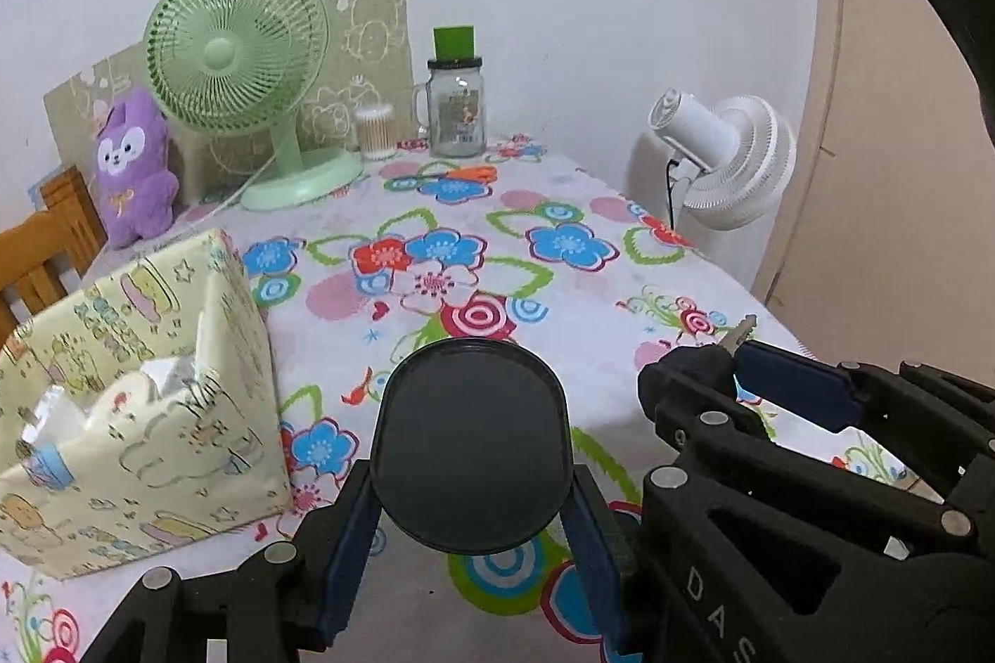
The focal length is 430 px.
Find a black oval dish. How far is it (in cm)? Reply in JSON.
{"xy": [472, 443], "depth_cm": 11.9}
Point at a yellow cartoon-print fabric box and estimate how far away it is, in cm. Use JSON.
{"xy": [187, 465], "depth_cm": 14.8}
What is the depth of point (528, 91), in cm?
63.9
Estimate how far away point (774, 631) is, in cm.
3.5
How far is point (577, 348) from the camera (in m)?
0.281
